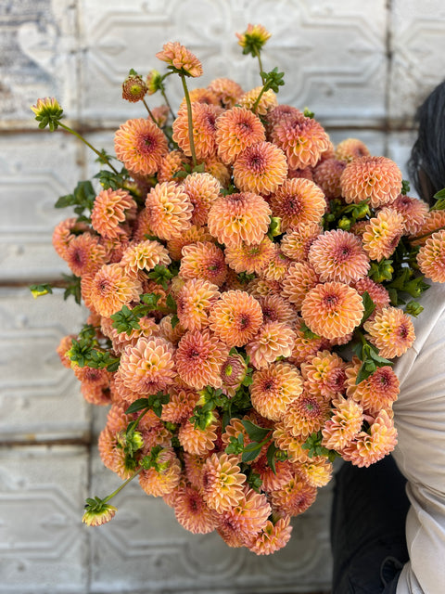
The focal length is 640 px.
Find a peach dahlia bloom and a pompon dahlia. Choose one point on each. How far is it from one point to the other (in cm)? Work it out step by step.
Peach dahlia bloom: at (332, 309), depth ≈ 74.8 cm
Pompon dahlia: at (371, 181), depth ≈ 79.8 cm
Gap in the image plane ≈ 16.7 cm
Depth gap = 79.8 - 74.8 = 5.0 cm
Total distance = sqrt(gap in the image plane^2 + depth gap^2) = sqrt(16.7^2 + 5.0^2) = 17.4 cm
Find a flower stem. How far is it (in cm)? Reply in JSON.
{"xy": [189, 120], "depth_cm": 79.8}
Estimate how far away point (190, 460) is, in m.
0.847
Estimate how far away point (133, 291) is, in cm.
79.6
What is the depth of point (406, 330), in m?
0.774
